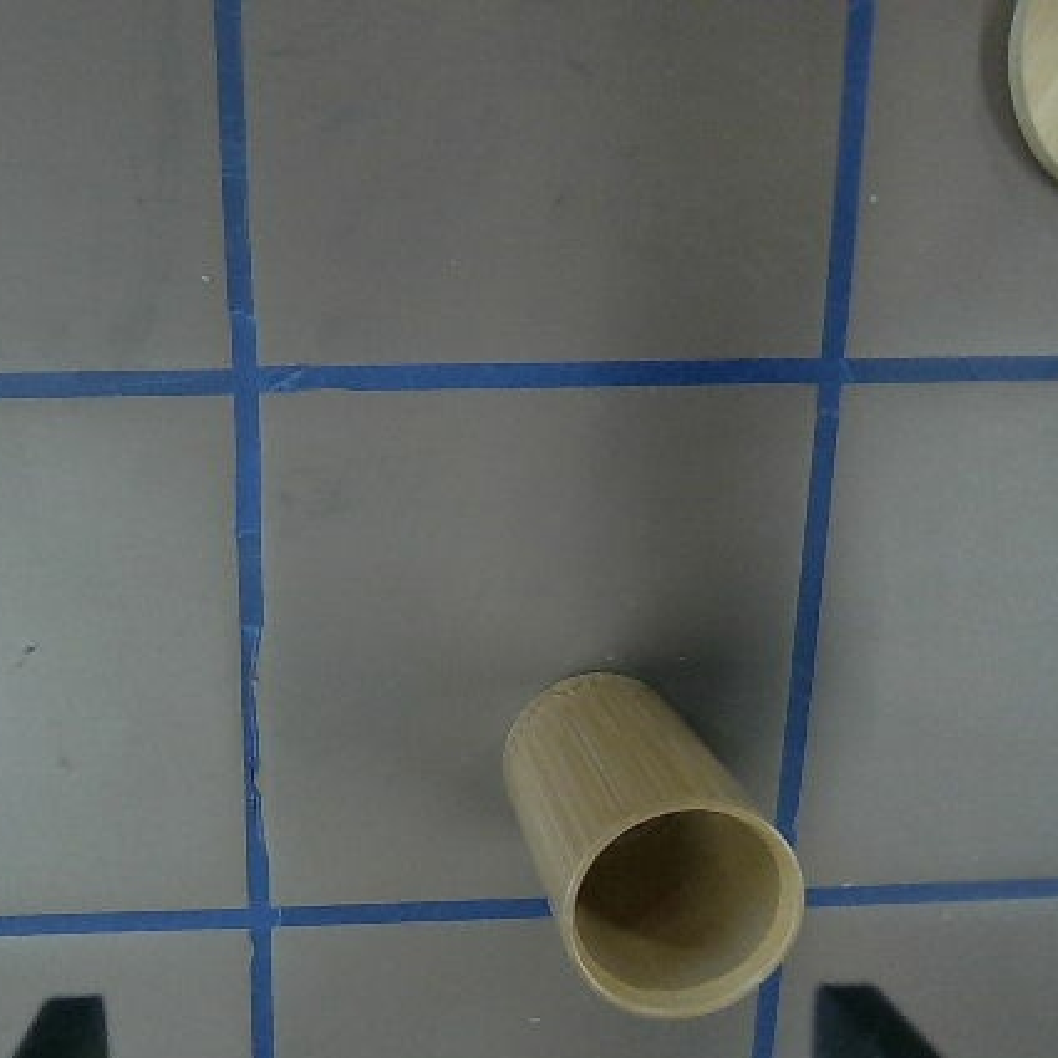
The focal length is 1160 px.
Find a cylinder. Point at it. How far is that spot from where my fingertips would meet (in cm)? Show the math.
Where the fingertips would meet: pixel (451, 1014), depth ~ 16.0 cm
Cylinder: pixel (673, 884), depth ~ 45.0 cm
Forward = object depth - fingertip depth = 45.0 - 16.0 = 29.0 cm
Right of the fingertips ~ 10.8 cm
Down from the fingertips ~ 5.4 cm
Distance = sqrt(forward**2 + right**2 + down**2) = sqrt(29.0**2 + 10.8**2 + 5.4**2) = 31.4 cm
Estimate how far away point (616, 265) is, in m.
0.455
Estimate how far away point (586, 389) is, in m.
0.467
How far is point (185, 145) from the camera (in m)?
0.436
